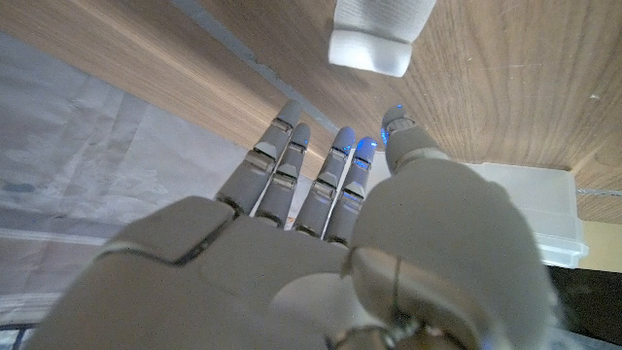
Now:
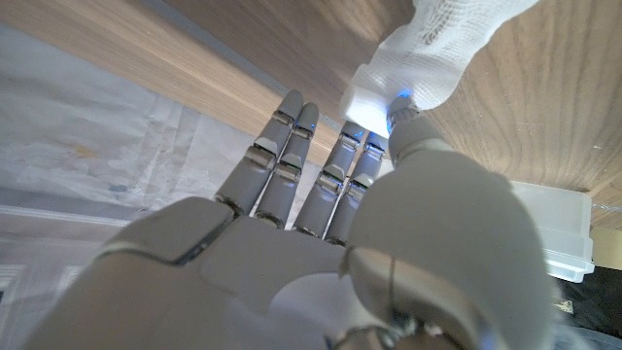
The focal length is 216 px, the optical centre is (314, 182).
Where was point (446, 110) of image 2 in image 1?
[430, 54]
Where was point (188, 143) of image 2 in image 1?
[129, 136]
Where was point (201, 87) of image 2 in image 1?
[137, 55]
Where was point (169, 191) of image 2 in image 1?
[100, 193]
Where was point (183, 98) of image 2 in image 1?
[121, 79]
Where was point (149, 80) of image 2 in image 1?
[70, 49]
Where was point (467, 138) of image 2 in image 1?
[451, 103]
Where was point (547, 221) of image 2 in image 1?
[534, 203]
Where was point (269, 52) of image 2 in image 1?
out of view
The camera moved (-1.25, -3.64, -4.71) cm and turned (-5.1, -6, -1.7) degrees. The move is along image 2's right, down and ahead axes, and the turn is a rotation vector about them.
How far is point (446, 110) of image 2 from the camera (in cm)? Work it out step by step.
Same point in image 1: (430, 54)
Lens distortion: small, but non-square pixels can throw off triangulation
Depth by eye ~ 18.0 cm
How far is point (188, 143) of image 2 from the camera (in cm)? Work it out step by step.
Same point in image 1: (129, 136)
Lens distortion: small
Corrected for the turn = (129, 136) rotated by (5.1, 6, 1.7) degrees = (163, 115)
Parallax in y = 115 - 143 = -28 px
Pixels from centre = 115 - 182 = -67 px
Depth = (focal length * move down - pixels from centre * move ahead) / parallax = (216 * (-3.64) - (-67) * (-4.71)) / (-28) = (-786.24 - 315.57) / (-28) = -1101.81 / (-28) = 39.4 cm
